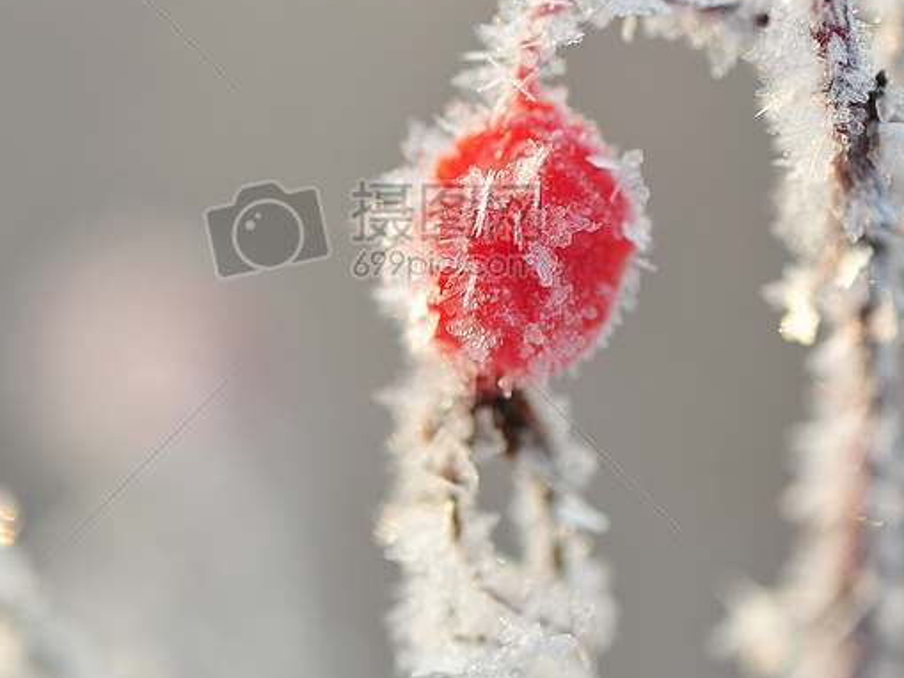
> I want to know how far the red berry located at (526, 242) is from the camera. [metres]
0.053
> Looking at the red berry located at (526, 242), how wide is it? [metres]
0.011
